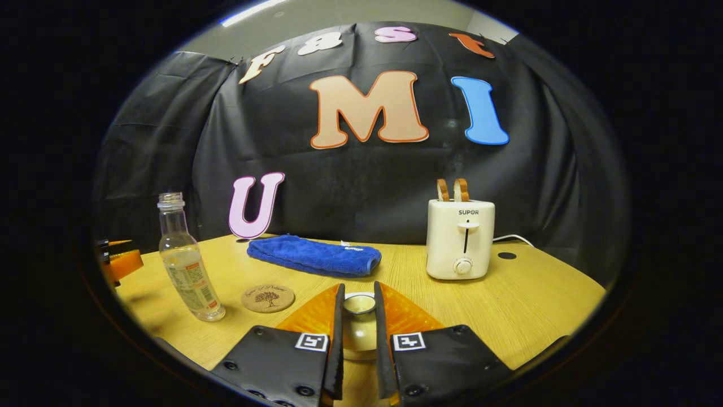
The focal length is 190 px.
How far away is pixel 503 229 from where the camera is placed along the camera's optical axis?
1.543 ft

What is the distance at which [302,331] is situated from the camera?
7.0 cm

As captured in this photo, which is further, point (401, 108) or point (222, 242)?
point (222, 242)

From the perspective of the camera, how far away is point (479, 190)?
482mm

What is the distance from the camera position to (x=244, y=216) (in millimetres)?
664

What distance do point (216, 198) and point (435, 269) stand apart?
0.98 meters

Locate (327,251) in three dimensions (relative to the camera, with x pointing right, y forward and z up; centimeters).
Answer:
(-8.5, 42.2, -12.0)

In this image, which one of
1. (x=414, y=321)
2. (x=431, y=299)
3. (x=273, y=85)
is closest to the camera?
(x=414, y=321)

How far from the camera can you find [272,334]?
0.06 m

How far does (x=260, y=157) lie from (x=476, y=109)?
840mm

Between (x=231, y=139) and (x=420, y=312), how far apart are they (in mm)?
988

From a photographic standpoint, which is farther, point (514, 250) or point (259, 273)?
point (514, 250)

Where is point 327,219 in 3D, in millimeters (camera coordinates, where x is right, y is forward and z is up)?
(-126, 641, -48)

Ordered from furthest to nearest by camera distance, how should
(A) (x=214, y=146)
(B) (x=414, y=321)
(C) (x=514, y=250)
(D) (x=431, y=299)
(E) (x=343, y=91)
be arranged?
(A) (x=214, y=146)
(E) (x=343, y=91)
(C) (x=514, y=250)
(D) (x=431, y=299)
(B) (x=414, y=321)

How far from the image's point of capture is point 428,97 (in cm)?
47.5

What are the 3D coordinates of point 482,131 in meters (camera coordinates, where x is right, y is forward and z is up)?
(0.386, 0.450, 0.280)

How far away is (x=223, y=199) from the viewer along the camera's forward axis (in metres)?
0.70

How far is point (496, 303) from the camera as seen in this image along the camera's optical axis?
19.7cm

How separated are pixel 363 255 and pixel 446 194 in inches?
9.41

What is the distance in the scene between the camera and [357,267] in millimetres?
336

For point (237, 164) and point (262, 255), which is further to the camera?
point (237, 164)

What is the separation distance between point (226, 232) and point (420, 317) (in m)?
0.96

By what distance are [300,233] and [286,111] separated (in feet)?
1.83
